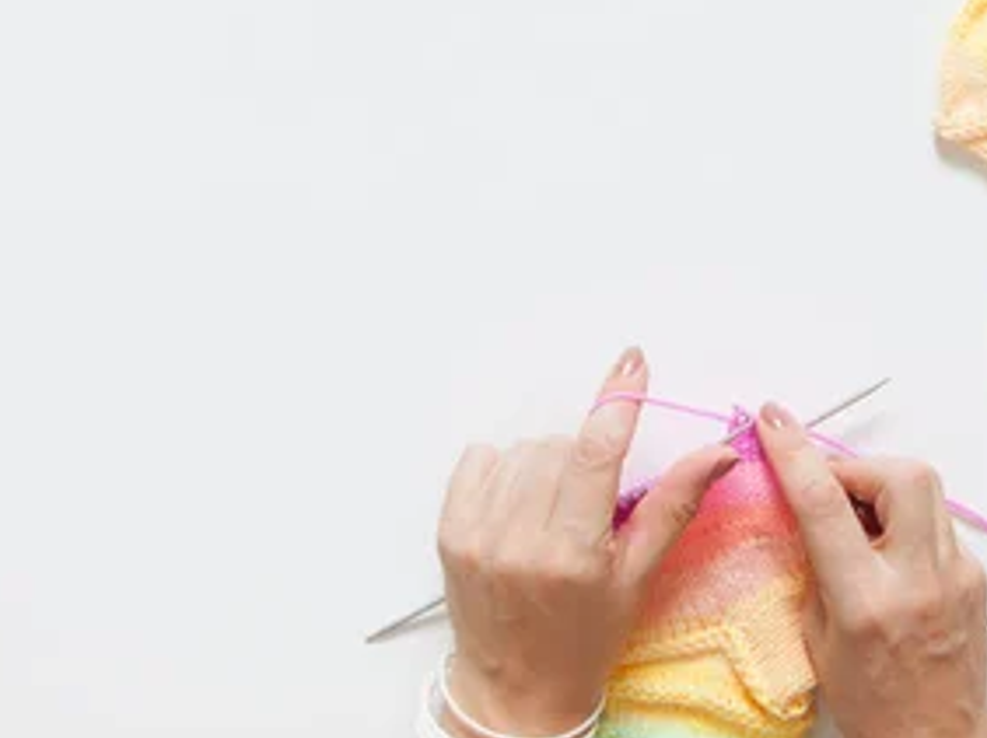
Q1. Next: overall length of the knitting needle @ (435, 603).
A. 47 cm B. 10 cm C. 21 cm
A1. C

Q2. What's the distance to the knitting needle @ (435, 603) from the camera position?
A. 92 cm B. 56 cm
A2. A

